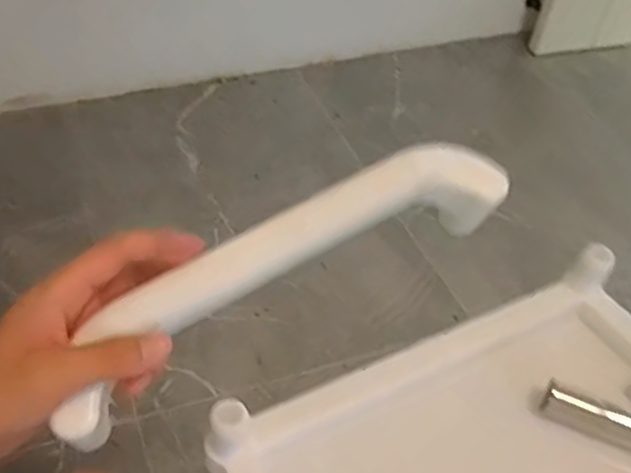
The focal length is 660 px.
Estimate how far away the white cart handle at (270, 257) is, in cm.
37.9
